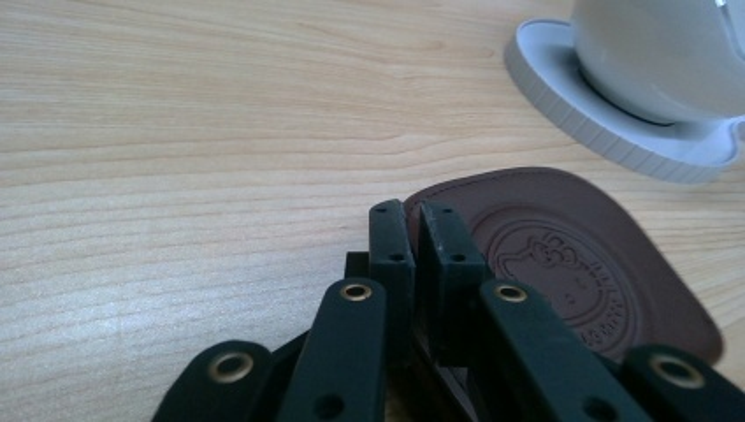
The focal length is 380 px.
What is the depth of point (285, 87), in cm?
18.3
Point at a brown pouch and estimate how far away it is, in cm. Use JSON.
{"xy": [559, 241], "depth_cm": 12.7}
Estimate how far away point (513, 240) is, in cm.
12.2
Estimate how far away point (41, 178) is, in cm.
12.0
